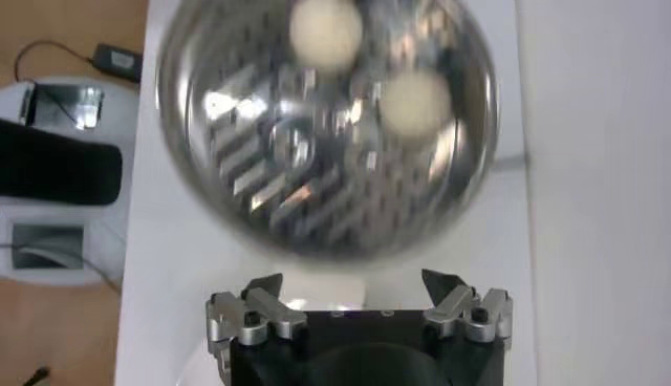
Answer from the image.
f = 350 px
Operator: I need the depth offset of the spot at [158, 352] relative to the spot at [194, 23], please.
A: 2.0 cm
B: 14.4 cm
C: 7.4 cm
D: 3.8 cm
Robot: B
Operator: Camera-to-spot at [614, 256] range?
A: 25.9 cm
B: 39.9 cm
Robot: B
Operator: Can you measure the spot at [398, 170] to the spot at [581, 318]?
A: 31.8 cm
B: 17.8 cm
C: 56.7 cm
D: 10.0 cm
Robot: A
